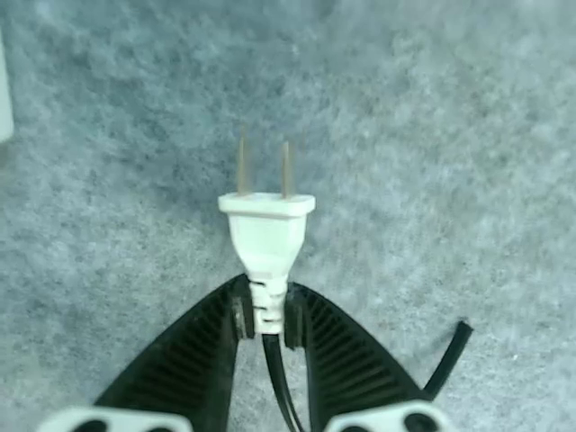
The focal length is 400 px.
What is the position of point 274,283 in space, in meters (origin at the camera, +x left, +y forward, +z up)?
(0.007, 0.115, -0.019)

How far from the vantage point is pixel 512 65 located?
115 millimetres

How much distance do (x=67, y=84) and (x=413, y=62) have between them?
9.8 centimetres

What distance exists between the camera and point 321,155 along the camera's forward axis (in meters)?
0.124

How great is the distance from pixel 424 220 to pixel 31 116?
12.4cm

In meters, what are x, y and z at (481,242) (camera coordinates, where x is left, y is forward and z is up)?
(-0.061, 0.136, -0.009)

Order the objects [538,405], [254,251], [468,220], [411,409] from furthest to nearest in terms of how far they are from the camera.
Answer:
[538,405], [468,220], [254,251], [411,409]

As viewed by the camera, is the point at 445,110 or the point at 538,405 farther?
the point at 538,405

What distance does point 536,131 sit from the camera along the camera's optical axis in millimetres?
121

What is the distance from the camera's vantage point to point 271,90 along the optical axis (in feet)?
0.386

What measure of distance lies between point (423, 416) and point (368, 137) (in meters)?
0.077

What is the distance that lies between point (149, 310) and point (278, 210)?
72 millimetres

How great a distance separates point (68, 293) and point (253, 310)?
0.071 m

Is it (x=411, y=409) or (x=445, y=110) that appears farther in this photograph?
(x=445, y=110)

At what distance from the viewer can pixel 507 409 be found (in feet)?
0.533

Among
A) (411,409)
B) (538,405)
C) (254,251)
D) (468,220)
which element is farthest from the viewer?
(538,405)

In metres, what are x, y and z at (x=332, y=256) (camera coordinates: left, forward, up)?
(-0.011, 0.137, -0.013)

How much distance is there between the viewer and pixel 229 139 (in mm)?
123

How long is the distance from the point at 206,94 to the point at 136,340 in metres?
0.093

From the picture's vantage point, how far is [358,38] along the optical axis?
11.2 cm

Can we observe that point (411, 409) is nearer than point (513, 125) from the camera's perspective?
Yes

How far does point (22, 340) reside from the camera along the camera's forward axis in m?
0.149

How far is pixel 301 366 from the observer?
0.503ft
